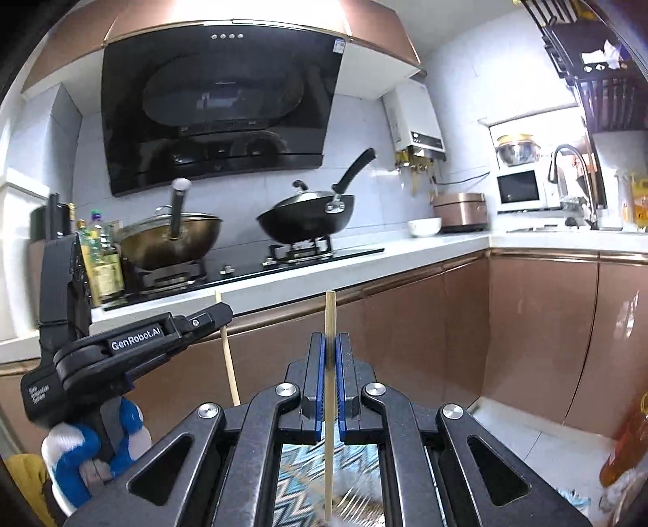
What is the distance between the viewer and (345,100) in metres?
1.136

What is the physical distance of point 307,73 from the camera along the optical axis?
68.9 centimetres

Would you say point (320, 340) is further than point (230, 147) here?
No

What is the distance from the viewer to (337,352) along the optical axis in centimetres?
10.6

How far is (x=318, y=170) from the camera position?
3.581ft

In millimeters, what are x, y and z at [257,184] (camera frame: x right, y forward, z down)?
(-300, 963, -382)

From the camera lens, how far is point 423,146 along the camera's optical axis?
120.1 centimetres

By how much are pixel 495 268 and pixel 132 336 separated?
1.009 m

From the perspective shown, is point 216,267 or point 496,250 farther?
point 216,267

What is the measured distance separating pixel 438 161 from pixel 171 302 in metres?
1.679

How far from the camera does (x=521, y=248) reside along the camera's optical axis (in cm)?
68.0

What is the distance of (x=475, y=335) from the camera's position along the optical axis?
798 millimetres

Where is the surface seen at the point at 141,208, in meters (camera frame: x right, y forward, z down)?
(-0.732, 0.739, -0.263)

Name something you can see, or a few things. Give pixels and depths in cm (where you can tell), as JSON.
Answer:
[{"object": "zigzag-patterned cloth", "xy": [300, 478], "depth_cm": 34.0}, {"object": "black wok", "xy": [308, 219], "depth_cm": 67.7}, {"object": "lid", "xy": [150, 221], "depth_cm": 45.2}, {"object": "pale counter", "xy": [425, 243]}]

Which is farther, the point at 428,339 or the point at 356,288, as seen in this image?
the point at 428,339

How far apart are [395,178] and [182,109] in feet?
3.709

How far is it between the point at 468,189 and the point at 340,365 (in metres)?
1.590

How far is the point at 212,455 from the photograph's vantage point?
0.052 m
